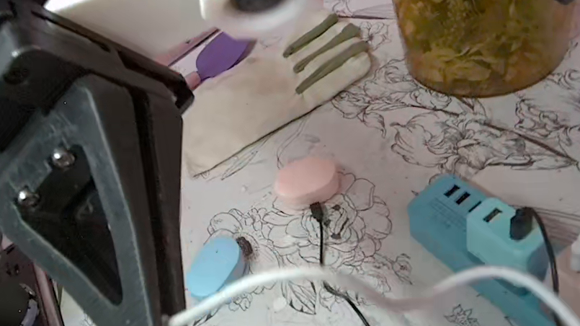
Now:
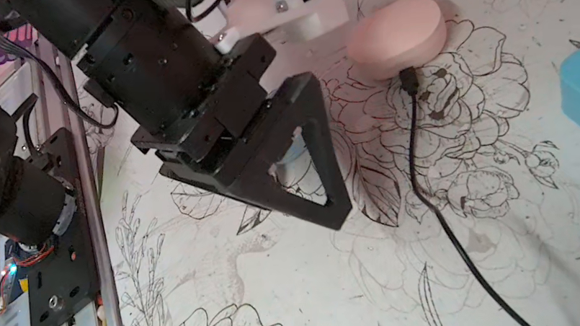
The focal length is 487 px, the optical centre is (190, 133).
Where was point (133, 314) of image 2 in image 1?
out of view
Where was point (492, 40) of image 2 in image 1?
[367, 187]
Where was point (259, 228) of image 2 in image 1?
[211, 322]
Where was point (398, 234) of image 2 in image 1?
[316, 319]
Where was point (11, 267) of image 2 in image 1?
out of view
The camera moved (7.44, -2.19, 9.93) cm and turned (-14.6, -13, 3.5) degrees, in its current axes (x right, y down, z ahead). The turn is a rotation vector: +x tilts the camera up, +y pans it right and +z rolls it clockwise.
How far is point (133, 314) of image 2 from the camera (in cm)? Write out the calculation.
Same point in image 1: out of view, so can't triangulate
Estimated depth ~ 36.0 cm
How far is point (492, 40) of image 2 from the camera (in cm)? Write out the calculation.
Same point in image 1: (367, 187)
Lens distortion: small, but non-square pixels can throw off triangulation
Estimated depth ~ 29.5 cm
